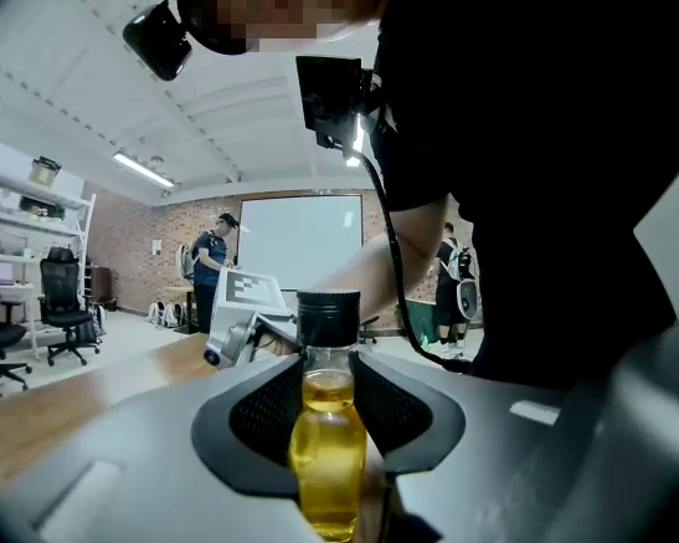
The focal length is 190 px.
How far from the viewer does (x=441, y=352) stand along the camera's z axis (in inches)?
85.20

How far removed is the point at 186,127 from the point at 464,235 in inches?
184.04

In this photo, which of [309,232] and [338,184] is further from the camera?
[338,184]

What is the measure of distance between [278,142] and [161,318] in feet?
11.644

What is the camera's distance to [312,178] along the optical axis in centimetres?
317.1

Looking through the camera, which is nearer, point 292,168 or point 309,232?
point 309,232

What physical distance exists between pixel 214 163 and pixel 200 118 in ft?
2.805

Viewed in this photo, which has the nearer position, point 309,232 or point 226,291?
point 226,291

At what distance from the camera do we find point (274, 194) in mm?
3114

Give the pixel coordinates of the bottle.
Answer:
(329, 379)

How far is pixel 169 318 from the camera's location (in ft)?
8.115

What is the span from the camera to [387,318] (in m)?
2.987

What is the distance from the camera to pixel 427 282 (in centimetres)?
298.1

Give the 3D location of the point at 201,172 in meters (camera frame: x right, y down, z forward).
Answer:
(-2.625, -1.910, 2.819)

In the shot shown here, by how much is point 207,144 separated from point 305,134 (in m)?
1.493

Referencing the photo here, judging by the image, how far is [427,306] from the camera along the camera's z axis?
2.459m

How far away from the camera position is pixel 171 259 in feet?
9.489

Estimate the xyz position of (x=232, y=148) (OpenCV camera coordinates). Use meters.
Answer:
(-1.666, -1.946, 2.374)
